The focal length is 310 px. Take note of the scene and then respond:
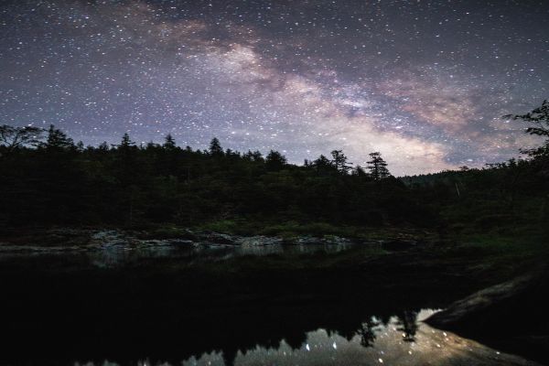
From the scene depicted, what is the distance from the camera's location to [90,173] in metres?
46.4

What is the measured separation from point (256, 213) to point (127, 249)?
31.9 m

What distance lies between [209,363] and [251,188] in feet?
192

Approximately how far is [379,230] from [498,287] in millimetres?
50848

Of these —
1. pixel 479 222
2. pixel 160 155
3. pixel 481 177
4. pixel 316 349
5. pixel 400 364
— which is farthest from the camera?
pixel 160 155

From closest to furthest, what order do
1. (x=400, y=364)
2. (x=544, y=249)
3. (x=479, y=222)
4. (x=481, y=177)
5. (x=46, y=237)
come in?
(x=400, y=364)
(x=544, y=249)
(x=479, y=222)
(x=481, y=177)
(x=46, y=237)

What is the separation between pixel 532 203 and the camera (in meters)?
10.4

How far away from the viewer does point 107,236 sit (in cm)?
3534

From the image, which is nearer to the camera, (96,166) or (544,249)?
(544,249)

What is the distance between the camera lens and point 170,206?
176 ft

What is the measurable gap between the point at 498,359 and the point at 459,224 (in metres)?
11.7

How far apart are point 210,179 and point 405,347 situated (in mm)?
67536

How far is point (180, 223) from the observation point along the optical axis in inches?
2012

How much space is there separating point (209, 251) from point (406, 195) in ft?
167

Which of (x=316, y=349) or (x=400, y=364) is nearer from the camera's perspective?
(x=400, y=364)

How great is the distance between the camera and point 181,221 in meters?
52.2

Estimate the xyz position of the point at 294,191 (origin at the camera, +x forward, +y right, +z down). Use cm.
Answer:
(6688, 428, 189)

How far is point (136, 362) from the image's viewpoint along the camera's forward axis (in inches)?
232

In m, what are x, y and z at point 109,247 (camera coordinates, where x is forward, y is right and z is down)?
(32.06, -17.21, 6.72)

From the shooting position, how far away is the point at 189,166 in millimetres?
72750

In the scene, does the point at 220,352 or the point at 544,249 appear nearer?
the point at 220,352

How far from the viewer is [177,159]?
78562 millimetres

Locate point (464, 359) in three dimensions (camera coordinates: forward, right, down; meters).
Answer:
(5.33, 3.29, 3.05)
